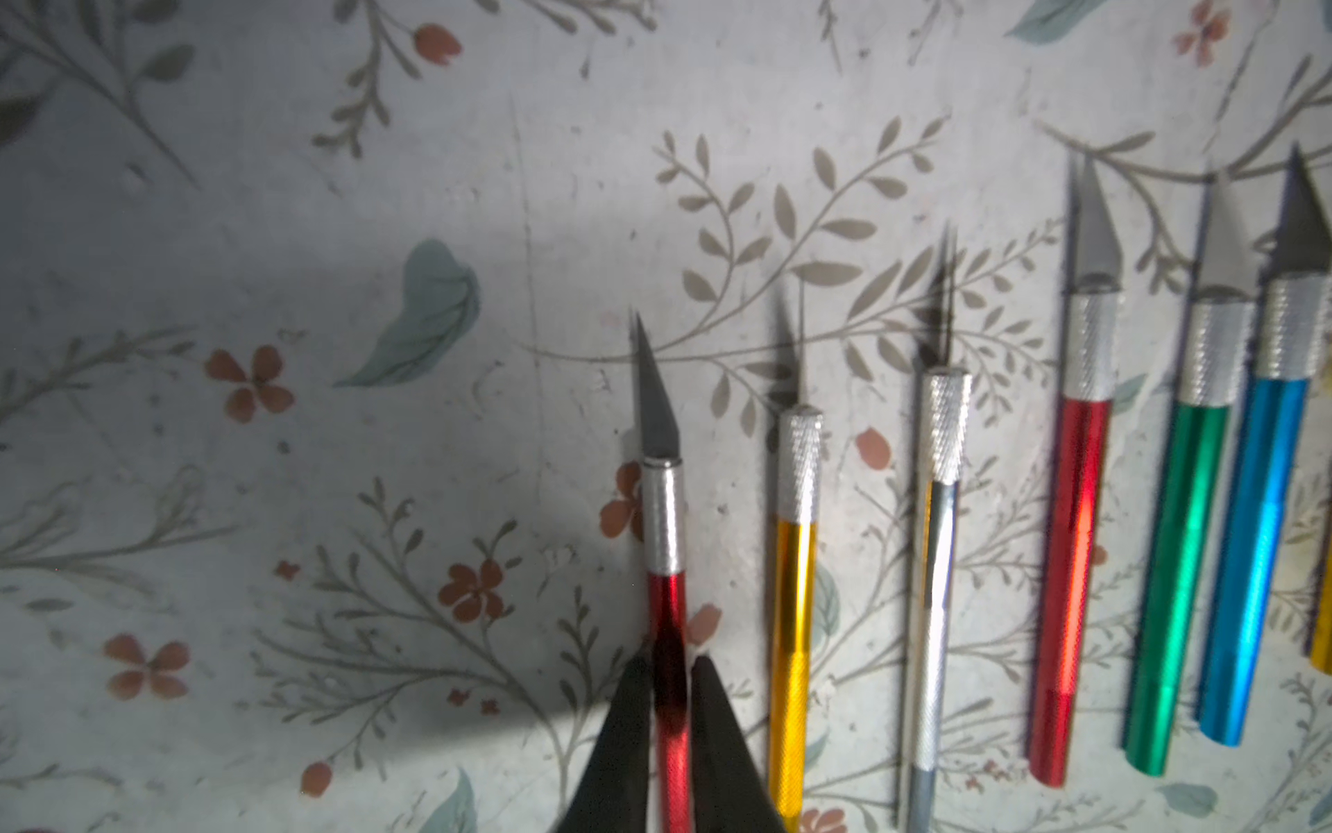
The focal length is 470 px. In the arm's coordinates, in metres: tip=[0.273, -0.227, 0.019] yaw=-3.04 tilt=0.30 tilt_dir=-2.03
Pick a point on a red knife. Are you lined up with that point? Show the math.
Red knife: at (667, 612)
Spot straight below the gripper: (665, 680)
Offset right in the image ≈ 0.001 m
Offset up in the image ≈ 0.015 m
Image right, in the arm's axes = (cos(yaw), sin(yaw)) = (cos(-3.04), sin(-3.04)) = (-0.995, -0.101)
Image up, in the arm's axes = (-sin(yaw), cos(yaw)) = (0.101, -0.995)
Move = offset right × image right + offset up × image up = 0.001 × (-0.995, -0.101) + 0.015 × (0.101, -0.995) = (0.001, -0.015) m
New position = tip + move = (0.273, -0.227) + (0.001, -0.015) = (0.274, -0.242) m
Length of the move = √(0.001² + (-0.015)²) = 0.015 m
Lined up (within 0.02 m)? 0.015 < 0.02, so yes
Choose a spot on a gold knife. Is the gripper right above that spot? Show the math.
Gold knife: at (792, 612)
Spot straight below the gripper: (665, 680)
Offset right in the image ≈ 0.026 m
Offset up in the image ≈ 0.014 m
Image right, in the arm's axes = (cos(yaw), sin(yaw)) = (cos(-3.04), sin(-3.04)) = (-0.995, -0.101)
Image up, in the arm's axes = (-sin(yaw), cos(yaw)) = (0.101, -0.995)
Move = offset right × image right + offset up × image up = 0.026 × (-0.995, -0.101) + 0.014 × (0.101, -0.995) = (-0.024, -0.017) m
New position = tip + move = (0.273, -0.227) + (-0.024, -0.017) = (0.249, -0.244) m
Length of the move = √((-0.024)² + (-0.017)²) = 0.029 m
Lined up (within 0.02 m)? 0.029 ≥ 0.02, so no
